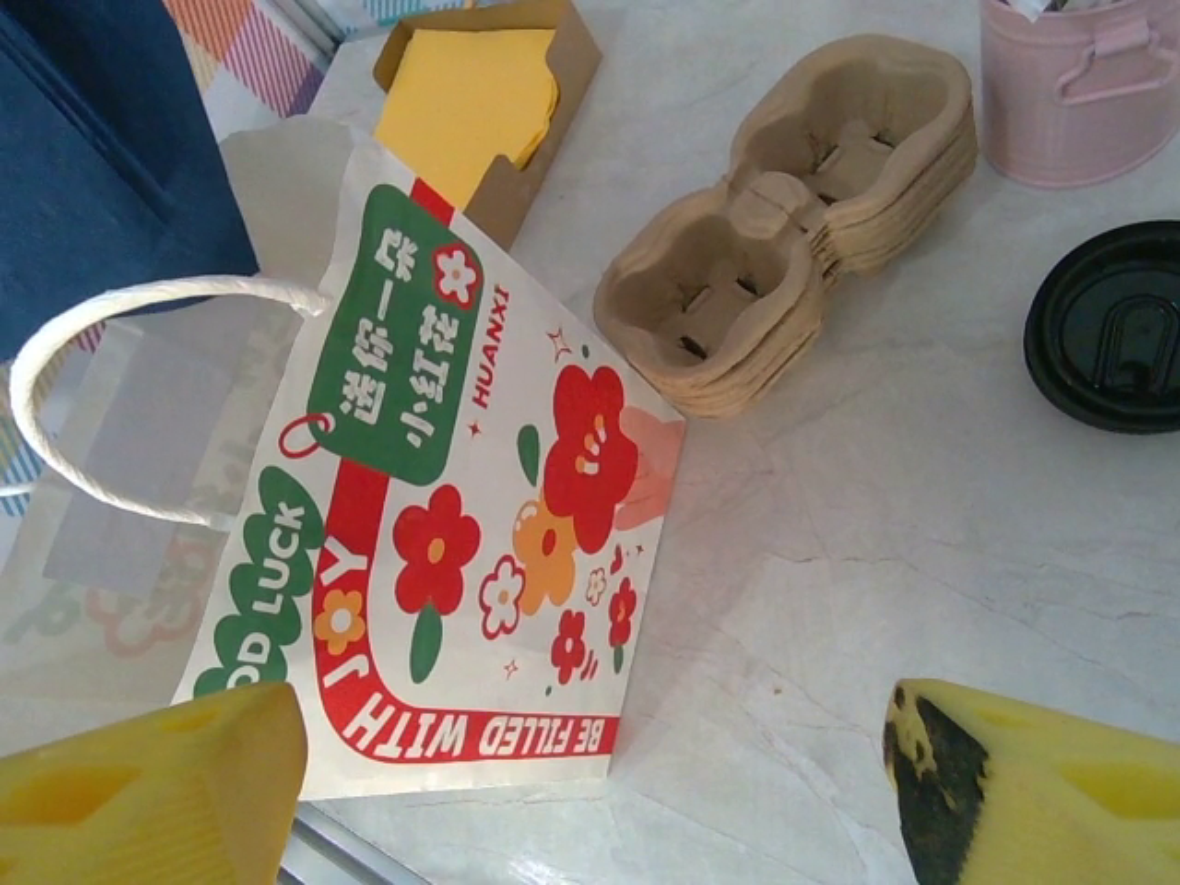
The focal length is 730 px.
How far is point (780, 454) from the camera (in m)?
0.410
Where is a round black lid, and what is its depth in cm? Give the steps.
Pixel: (1116, 330)
Endpoints: (1101, 233), (1101, 428)
Size in the image = 428 − 233 = 195 px
Actual size ≈ 8.7 cm
Distance = focal length × actual size / size in the image = 730 × 8.7 / 195 = 32.6 cm
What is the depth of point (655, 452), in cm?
40.9
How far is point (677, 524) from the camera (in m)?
0.425
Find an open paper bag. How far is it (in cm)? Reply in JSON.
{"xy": [445, 535], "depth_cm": 25.9}
